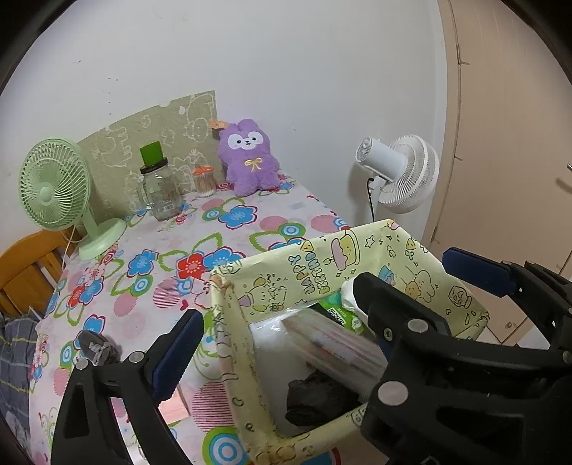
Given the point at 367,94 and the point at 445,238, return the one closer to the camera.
the point at 367,94
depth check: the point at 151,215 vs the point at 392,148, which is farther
the point at 392,148
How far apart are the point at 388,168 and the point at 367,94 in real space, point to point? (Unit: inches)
12.1in
